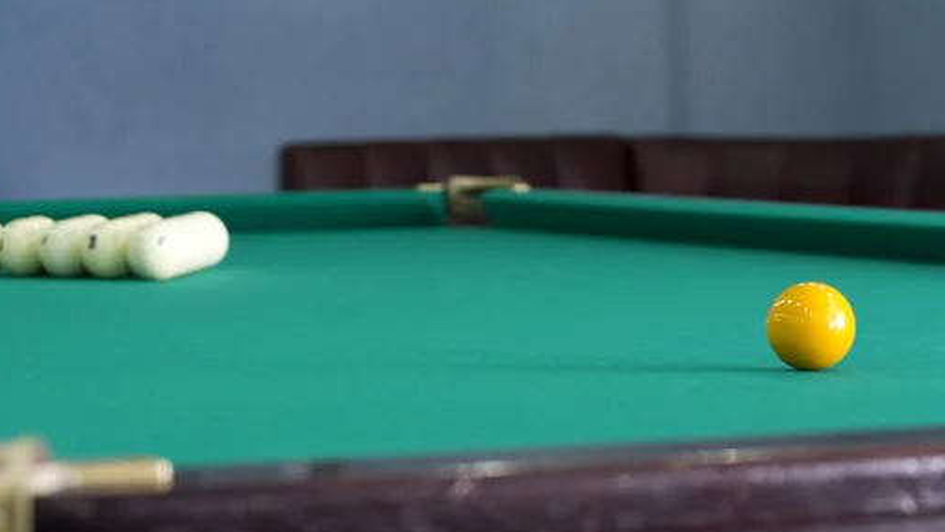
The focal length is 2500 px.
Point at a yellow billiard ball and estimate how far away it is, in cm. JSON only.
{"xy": [810, 327], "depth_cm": 204.6}
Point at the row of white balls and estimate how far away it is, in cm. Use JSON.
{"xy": [93, 245], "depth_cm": 271.1}
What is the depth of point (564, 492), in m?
1.67
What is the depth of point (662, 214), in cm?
311.5
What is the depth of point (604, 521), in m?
1.68
